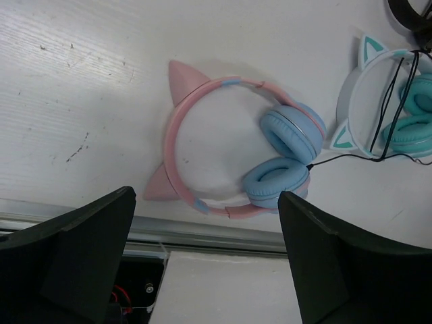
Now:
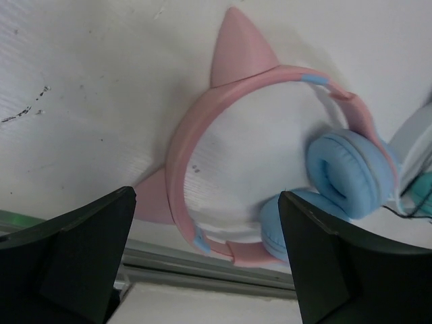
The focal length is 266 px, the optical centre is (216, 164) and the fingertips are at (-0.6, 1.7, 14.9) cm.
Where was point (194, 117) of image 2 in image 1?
[168, 126]
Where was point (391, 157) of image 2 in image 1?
[309, 112]
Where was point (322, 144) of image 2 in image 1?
[266, 120]
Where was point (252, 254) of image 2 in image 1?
[243, 210]
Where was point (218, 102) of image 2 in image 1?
[177, 113]
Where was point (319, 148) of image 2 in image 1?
[265, 123]
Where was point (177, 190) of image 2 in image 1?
[173, 177]
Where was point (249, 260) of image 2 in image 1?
[242, 213]
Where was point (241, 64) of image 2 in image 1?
[184, 88]
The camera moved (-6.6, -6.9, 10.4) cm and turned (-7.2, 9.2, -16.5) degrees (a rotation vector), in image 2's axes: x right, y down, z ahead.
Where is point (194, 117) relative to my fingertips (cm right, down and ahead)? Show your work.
Same point in image 1: (168, 126)
Lens distortion: small
Corrected for the turn = (168, 126) rotated by (7.2, -9.2, 16.5) degrees = (140, 70)
Shift in x = 140 − 194 = -54 px
Pixels from centre = 140 − 216 = -76 px
Depth = (focal length × move right − pixels from centre × move ahead) / shift = (266 × (-6.6) − (-76) × 10.4) / (-54) = (-1755.6 − (-790.4)) / (-54) = -965.2 / (-54) = 17.9 cm
Right of the camera = (x − centre x) × depth / focal length = (194 − 216) × 17.9 / 266 = -1.5 cm
Down from the camera = (y − centre y) × depth / focal length = (117 − 164) × 17.9 / 266 = -3.2 cm
Offset = (right, down, depth) − fingertips = (-1.5, -3.2, 17.9) − (-0.6, 1.7, 14.9) = (-0.9, -4.9, 3.0) cm
Between the fingers? no
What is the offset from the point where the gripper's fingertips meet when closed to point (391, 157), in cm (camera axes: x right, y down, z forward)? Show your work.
Same point in image 1: (309, 112)
Lens distortion: small
Corrected for the turn = (309, 112) rotated by (7.2, -9.2, 16.5) degrees = (281, 102)
Shift in x = 281 − 391 = -110 px
Pixels from centre = 281 − 216 = 65 px
Depth = (focal length × move right − pixels from centre × move ahead) / shift = (266 × (-6.6) − 65 × 10.4) / (-110) = (-1755.6 − 676) / (-110) = -2431.6 / (-110) = 22.1 cm
Right of the camera ≈ 14.8 cm
Down from the camera ≈ -0.6 cm
Offset = (right, down, depth) − fingertips = (14.8, -0.6, 22.1) − (-0.6, 1.7, 14.9) = (15.4, -2.3, 7.2) cm
Between the fingers? no
